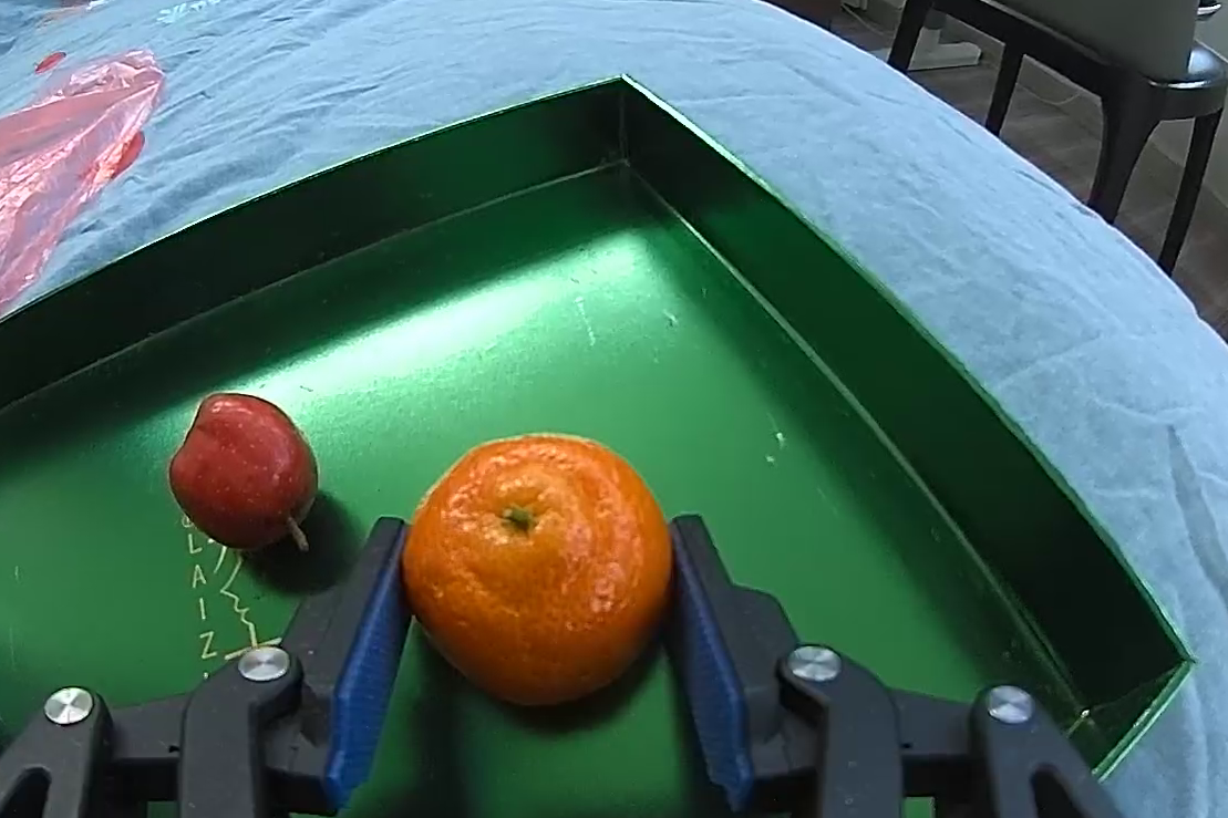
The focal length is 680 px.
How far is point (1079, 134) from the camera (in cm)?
112.7
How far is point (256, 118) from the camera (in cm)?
30.0
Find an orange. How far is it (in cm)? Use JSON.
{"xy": [535, 551], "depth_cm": 9.4}
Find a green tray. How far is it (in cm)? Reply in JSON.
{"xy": [566, 261], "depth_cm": 19.5}
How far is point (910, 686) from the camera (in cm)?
10.4
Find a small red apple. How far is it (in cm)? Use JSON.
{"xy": [239, 472], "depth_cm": 12.7}
